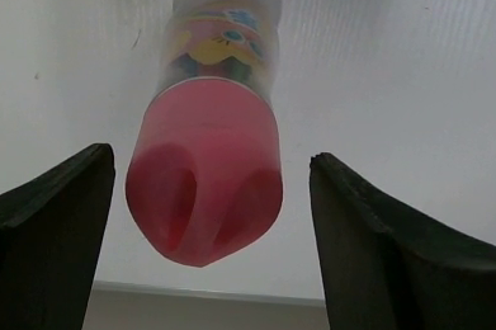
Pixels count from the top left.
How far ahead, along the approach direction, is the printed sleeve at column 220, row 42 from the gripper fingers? About 4.0 cm
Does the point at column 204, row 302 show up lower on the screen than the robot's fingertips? Yes
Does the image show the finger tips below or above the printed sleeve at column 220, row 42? Below
